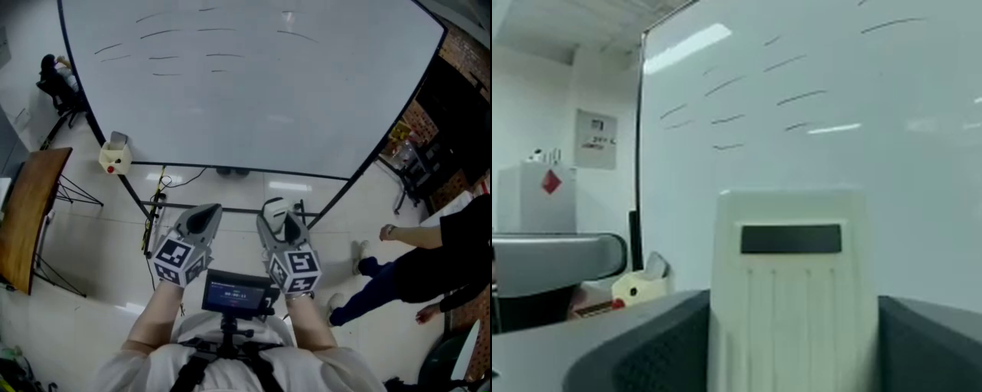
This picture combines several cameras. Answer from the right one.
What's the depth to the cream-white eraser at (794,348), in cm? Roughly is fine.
8 cm

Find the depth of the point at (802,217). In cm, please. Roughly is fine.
9 cm

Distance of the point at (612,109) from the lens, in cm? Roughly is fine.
289 cm

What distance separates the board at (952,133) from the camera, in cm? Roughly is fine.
31 cm

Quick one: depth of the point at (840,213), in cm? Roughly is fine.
8 cm

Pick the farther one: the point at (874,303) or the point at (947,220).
the point at (947,220)

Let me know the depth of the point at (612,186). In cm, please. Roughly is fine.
292 cm

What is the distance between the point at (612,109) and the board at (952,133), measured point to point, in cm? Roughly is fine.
316 cm

